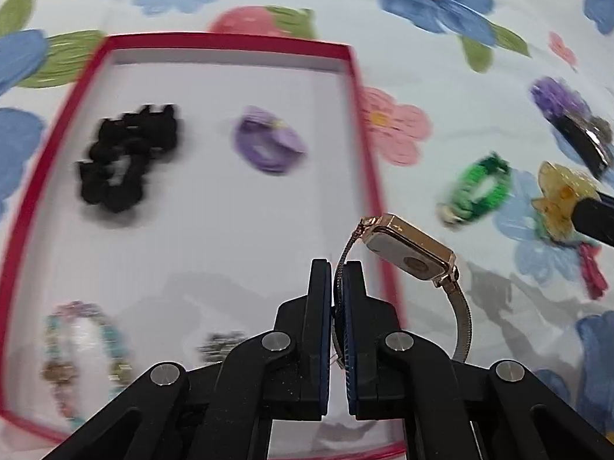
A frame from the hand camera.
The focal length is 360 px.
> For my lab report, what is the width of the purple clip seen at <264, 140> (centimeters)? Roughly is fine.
Roughly 5 cm
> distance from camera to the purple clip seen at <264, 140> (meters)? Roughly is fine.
Roughly 0.24 m
